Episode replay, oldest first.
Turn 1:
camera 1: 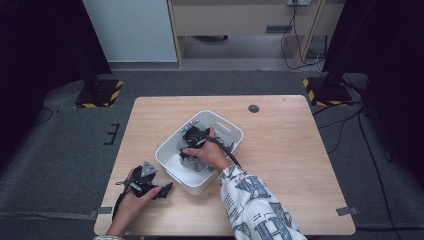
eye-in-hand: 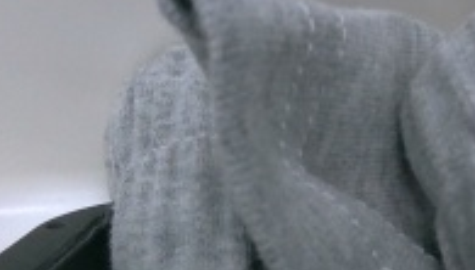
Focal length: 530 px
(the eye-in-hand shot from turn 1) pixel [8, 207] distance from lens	13.7 cm.
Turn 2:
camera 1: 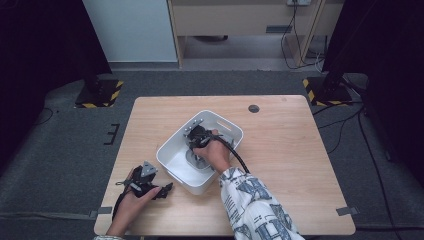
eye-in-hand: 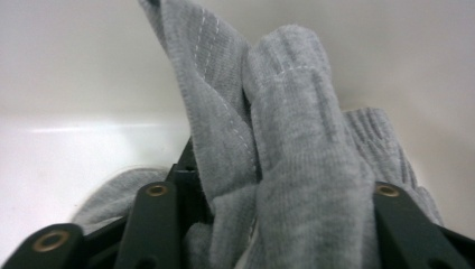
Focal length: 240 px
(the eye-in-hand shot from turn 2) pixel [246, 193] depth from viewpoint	7.6 cm.
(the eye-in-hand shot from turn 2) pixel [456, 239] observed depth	6.1 cm.
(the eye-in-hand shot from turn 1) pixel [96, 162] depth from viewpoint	14.1 cm.
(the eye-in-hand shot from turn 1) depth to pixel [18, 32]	16.1 cm.
